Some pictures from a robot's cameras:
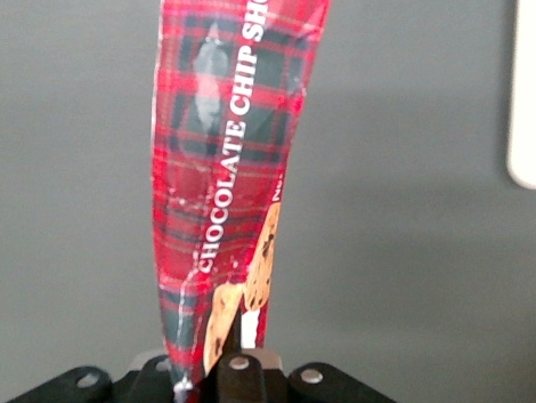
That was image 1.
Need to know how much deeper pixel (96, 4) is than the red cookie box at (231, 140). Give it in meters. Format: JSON {"estimate_m": 0.376}
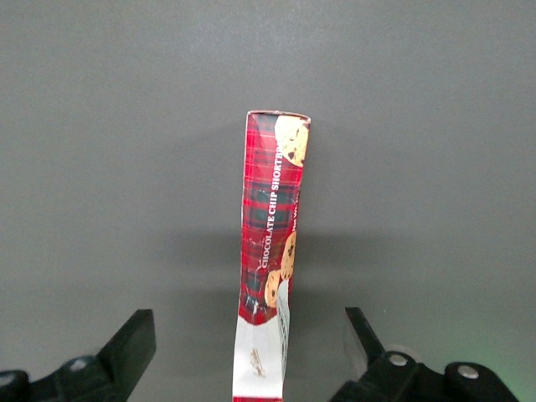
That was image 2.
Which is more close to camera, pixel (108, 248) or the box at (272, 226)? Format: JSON {"estimate": "box at (272, 226)"}
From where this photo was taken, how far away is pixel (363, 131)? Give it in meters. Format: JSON {"estimate_m": 0.291}
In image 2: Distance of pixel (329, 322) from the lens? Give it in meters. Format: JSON {"estimate_m": 0.339}
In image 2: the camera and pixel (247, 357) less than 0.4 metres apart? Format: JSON {"estimate": true}
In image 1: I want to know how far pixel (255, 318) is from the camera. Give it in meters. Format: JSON {"estimate_m": 0.153}
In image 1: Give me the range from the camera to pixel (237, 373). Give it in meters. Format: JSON {"estimate_m": 0.114}
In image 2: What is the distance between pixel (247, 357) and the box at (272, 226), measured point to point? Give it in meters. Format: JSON {"estimate_m": 0.108}
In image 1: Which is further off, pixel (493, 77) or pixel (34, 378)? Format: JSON {"estimate": "pixel (34, 378)"}
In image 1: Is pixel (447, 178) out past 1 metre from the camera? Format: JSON {"estimate": false}
